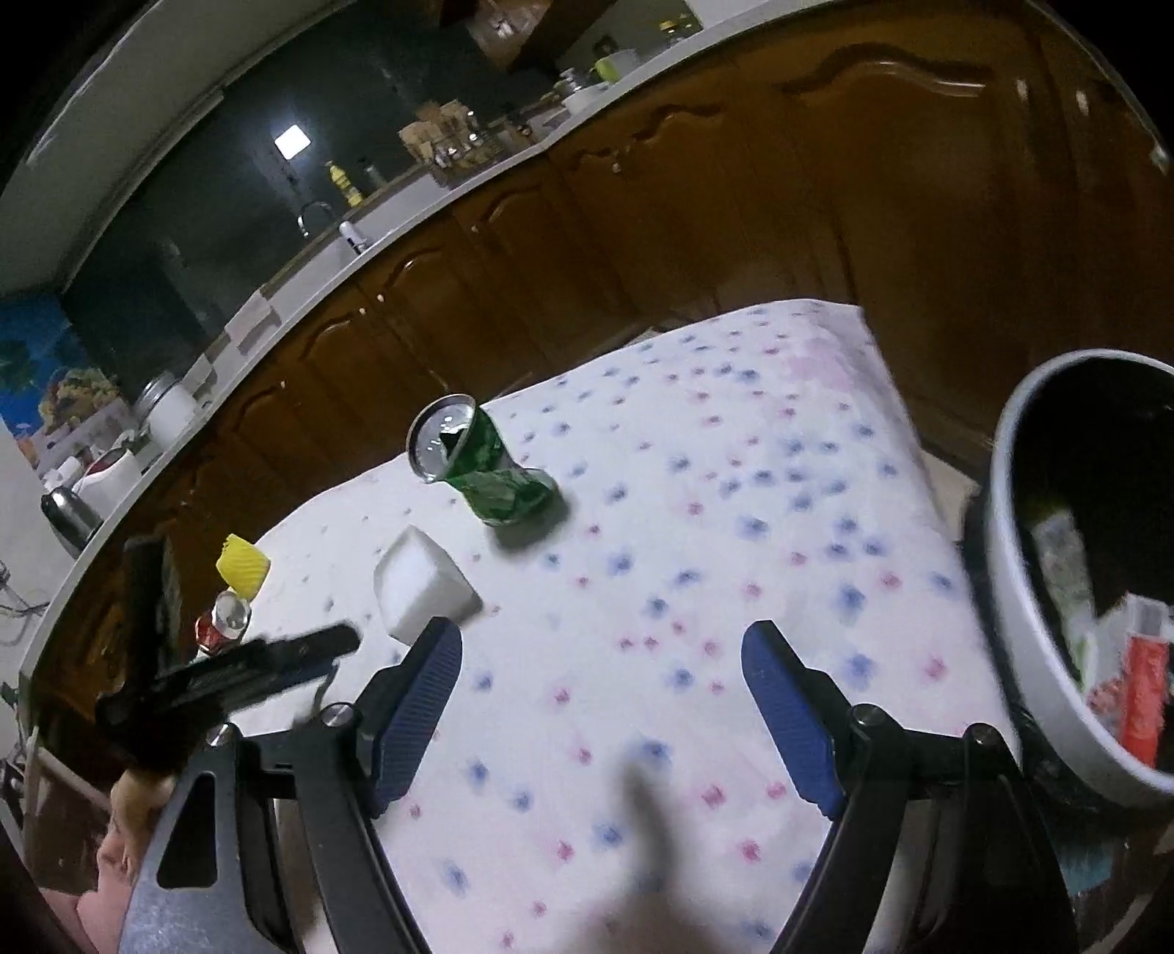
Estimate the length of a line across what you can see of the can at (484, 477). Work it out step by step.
Real size ~ 9.0 cm
Endpoints: (421, 412), (525, 519)
Apparent size = sqrt((525 - 421)**2 + (519 - 412)**2) = 149 px
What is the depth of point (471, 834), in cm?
14.9
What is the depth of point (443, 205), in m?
1.064
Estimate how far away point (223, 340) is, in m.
1.341
